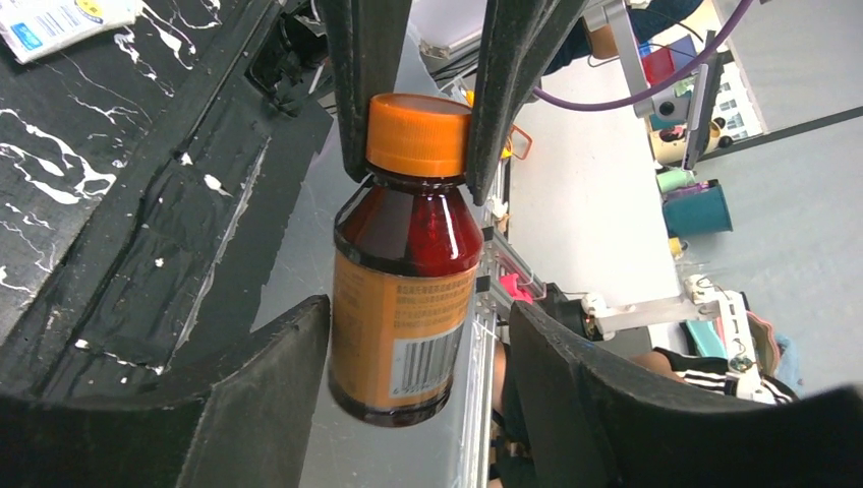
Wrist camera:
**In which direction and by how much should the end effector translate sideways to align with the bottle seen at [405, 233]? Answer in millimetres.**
Measured left/right from the fingertips, the bottle seen at [405, 233] sits 2 millimeters left.

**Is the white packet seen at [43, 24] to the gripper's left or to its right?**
The white packet seen at [43, 24] is positioned to the gripper's left.

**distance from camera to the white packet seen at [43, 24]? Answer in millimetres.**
As far as I can tell, the white packet seen at [43, 24] is 295 millimeters from the camera.

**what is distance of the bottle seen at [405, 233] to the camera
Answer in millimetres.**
The image puts the bottle seen at [405, 233] at a depth of 114 millimeters.

